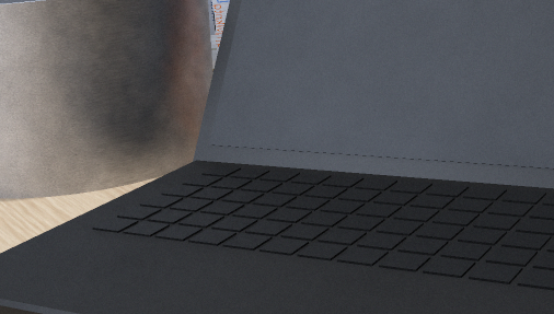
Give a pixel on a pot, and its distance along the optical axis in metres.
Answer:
[62,77], 0.599 metres

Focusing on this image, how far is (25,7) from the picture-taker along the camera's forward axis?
58.6 centimetres

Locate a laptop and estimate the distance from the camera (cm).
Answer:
(408, 142), 56.2 cm

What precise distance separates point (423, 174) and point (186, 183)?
0.414 feet

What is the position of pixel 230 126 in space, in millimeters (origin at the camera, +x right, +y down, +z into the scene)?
(-27, -18, 619)

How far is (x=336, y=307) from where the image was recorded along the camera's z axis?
1.315 ft

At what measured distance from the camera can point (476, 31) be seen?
1.845ft

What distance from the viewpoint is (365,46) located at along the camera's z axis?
1.942 feet

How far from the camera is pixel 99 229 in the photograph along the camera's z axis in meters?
0.512

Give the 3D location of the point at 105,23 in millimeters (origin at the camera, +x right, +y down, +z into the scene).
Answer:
(-98, -76, 600)

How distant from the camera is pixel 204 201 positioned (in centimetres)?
54.0

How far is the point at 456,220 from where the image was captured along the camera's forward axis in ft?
1.582

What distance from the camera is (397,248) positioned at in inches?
17.95
